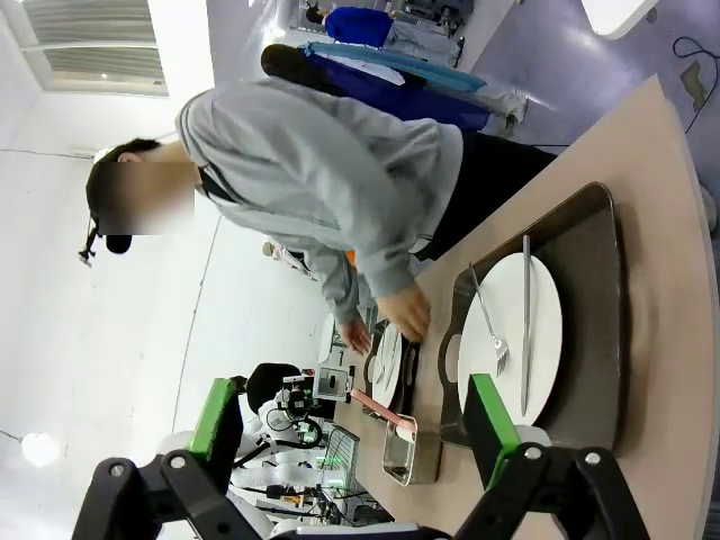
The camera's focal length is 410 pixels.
Give the depth of pixel (205, 20) relative to the camera. Give it in metres.
2.39
Which is nearer to the camera, would you say: pixel (227, 353) or pixel (588, 236)?
pixel (588, 236)
Which of pixel (28, 190) and pixel (459, 270) is at the front, depth-wise?
pixel (459, 270)
Could you work out the distance between pixel (227, 353) and pixel (404, 151), in metres?
4.47
